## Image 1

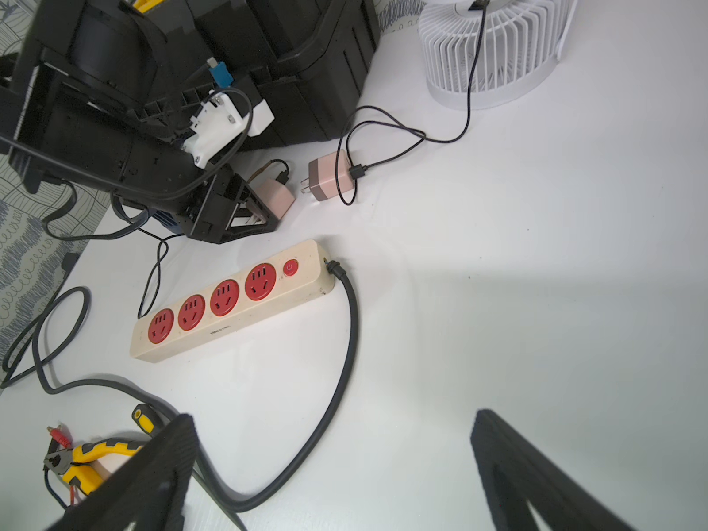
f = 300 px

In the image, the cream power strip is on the left.
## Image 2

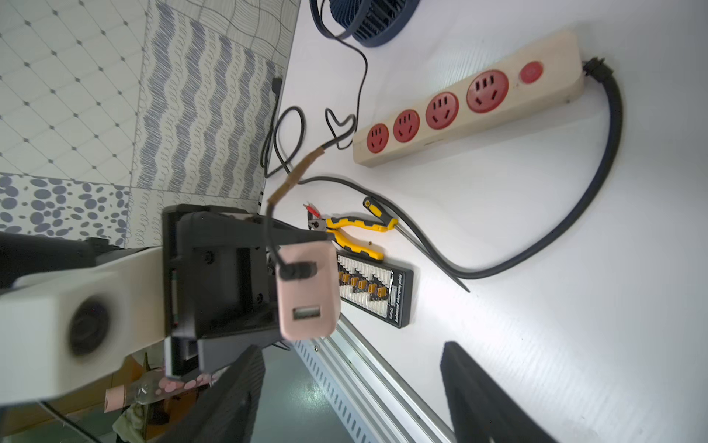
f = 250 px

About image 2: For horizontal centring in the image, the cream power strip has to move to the left.
